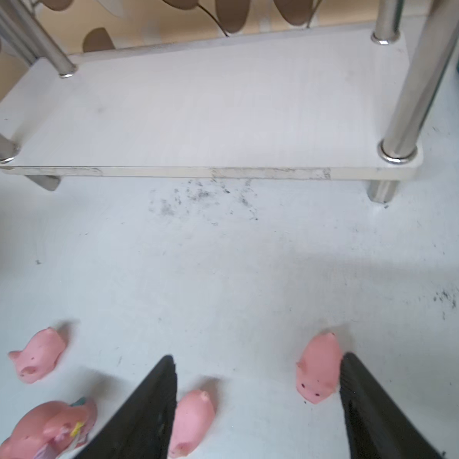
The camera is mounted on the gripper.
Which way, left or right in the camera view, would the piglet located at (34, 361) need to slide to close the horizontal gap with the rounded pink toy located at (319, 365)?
Right
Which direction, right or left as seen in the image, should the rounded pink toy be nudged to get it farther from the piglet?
Right
